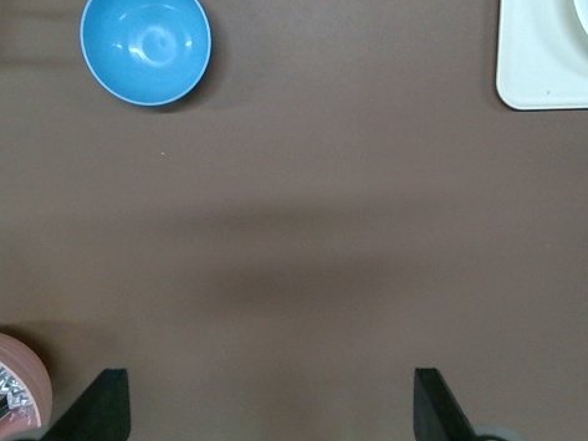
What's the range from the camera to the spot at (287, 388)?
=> ~655 mm
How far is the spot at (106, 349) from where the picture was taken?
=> ~641 mm
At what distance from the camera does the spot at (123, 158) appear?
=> ~575 mm
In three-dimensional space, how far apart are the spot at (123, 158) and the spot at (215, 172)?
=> ~111 mm
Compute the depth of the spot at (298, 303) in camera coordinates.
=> ~623 mm
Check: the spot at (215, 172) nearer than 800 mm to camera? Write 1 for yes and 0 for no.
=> 1
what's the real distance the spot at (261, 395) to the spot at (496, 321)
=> ~326 mm
